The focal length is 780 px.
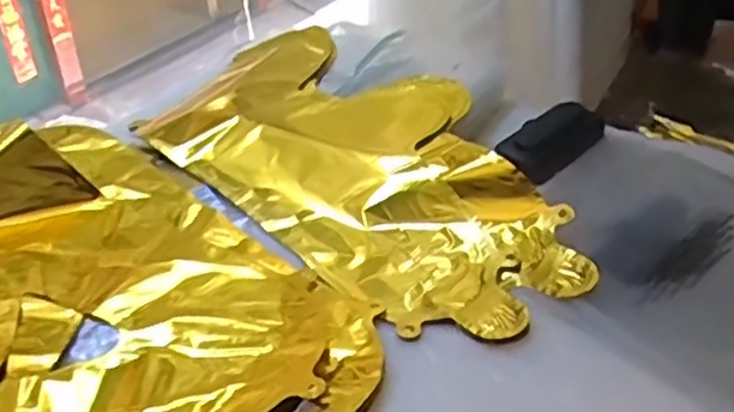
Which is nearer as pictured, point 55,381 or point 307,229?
point 55,381

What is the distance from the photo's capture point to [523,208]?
55.6cm

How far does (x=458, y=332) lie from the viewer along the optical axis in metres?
0.480

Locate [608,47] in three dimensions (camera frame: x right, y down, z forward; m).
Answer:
(0.339, -0.223, 1.089)

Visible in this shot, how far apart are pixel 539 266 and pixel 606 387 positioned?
0.323ft

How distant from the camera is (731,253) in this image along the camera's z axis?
1.727 feet

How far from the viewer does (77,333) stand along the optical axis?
48.4cm

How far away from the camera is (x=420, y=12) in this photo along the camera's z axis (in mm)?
941

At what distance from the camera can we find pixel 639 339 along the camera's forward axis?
0.468m

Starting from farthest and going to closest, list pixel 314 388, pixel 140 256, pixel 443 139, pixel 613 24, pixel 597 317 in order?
pixel 613 24, pixel 443 139, pixel 140 256, pixel 597 317, pixel 314 388

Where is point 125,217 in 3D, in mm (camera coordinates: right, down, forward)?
(-179, 8, 574)

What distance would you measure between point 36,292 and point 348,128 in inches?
10.30

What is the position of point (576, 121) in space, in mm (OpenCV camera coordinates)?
(180, -73, 667)

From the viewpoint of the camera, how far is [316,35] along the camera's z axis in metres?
0.761

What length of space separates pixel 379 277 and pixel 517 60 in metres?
0.525

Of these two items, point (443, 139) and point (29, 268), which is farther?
point (443, 139)

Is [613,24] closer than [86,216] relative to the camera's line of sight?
No

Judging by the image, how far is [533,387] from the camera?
1.461 feet

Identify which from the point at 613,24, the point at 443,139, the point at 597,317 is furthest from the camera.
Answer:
the point at 613,24

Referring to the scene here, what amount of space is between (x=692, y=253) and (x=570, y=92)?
47.2 centimetres

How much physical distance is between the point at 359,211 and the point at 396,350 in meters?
0.141

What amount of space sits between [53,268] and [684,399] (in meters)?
0.404

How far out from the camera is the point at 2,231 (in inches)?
21.75
